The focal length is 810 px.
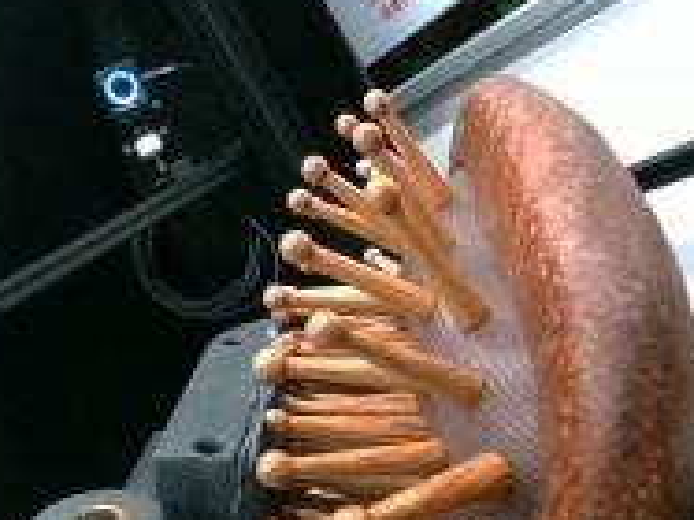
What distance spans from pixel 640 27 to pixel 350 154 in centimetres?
53.3

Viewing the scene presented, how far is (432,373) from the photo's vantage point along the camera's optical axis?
8.7cm

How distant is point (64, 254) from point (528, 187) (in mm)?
1268

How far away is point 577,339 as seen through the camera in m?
0.069

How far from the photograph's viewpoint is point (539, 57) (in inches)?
55.63

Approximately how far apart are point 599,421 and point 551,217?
0.071 feet

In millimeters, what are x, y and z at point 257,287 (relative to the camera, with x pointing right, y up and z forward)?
(-166, -56, 1533)

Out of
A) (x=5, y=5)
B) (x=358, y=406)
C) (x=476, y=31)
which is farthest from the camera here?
(x=476, y=31)

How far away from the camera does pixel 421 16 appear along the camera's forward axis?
151.8cm

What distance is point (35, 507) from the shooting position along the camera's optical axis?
123.7 centimetres

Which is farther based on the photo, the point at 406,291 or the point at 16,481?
the point at 16,481

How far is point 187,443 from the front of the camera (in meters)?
0.083

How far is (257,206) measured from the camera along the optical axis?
1561 mm

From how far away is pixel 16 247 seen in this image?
128.7 cm

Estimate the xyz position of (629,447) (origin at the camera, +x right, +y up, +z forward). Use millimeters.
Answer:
(23, -16, 65)

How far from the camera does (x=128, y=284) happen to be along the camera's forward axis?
141.9 cm

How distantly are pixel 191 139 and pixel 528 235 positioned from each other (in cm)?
144.2

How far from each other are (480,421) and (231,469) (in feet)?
0.086

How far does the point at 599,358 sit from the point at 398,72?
5.202 feet

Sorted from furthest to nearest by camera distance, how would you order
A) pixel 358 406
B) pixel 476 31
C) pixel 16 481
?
pixel 476 31, pixel 16 481, pixel 358 406

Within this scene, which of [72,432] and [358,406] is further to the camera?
[72,432]

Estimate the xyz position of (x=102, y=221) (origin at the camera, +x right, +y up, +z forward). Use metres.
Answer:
(-0.413, 0.063, 1.389)

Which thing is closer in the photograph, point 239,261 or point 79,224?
point 79,224
